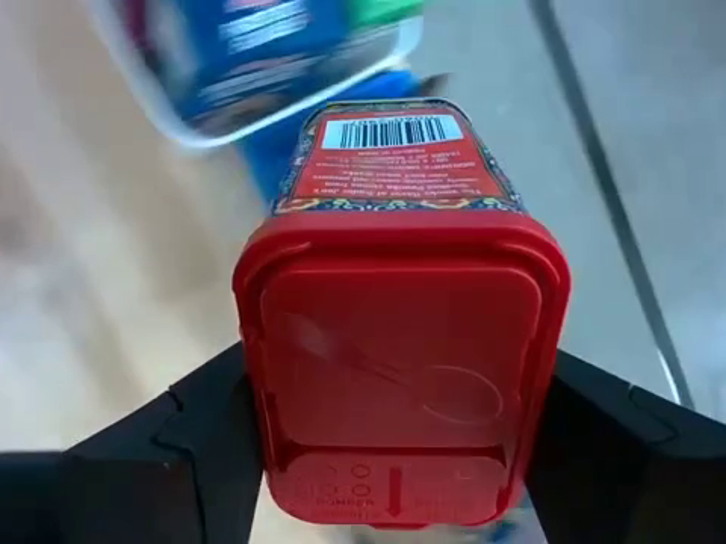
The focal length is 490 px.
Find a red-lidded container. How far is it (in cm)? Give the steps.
Position in the image: (403, 274)
Edge pixels: (239, 312), (564, 312)
Size in the image = 564 - 239 = 325 px
Actual size ≈ 4.5 cm
Distance from the camera = focal length × actual size / size in the image = 490 × 4.5 / 325 = 6.8 cm
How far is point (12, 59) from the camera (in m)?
0.274
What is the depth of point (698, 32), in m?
1.720
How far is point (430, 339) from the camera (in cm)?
7.0
